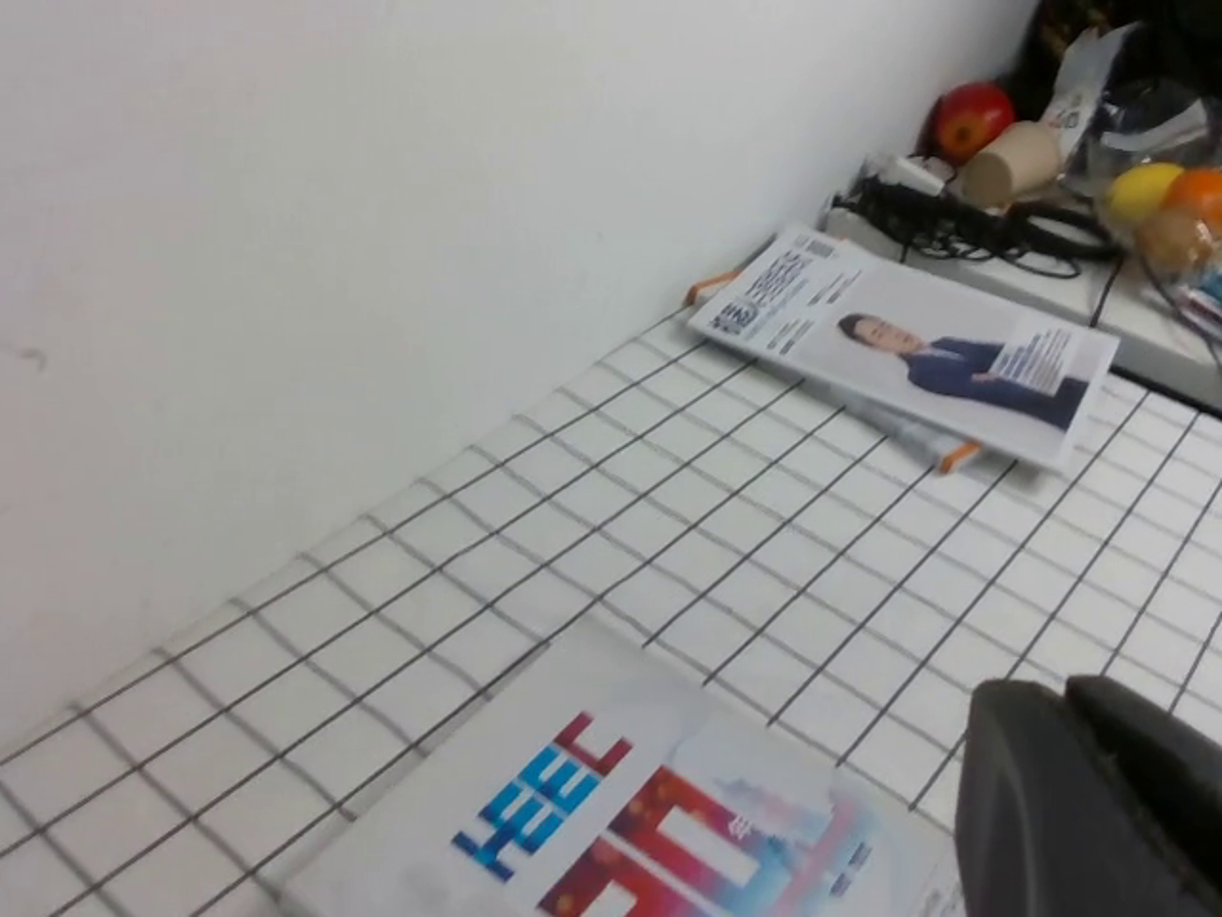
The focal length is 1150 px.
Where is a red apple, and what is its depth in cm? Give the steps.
Location: (970, 119)
Edge pixels: (948, 94), (989, 143)
Span in the image = √((989 − 948)² + (143 − 94)²) = 64 px
Physical span ≈ 6.8 cm
Distance from the camera = focal length × physical span ÷ span in the image = 1150 × 6.8 ÷ 64 = 122.2 cm
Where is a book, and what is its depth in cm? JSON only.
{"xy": [629, 820], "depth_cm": 55.8}
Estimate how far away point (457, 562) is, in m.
0.693
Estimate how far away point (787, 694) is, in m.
0.645
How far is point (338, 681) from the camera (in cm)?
60.9
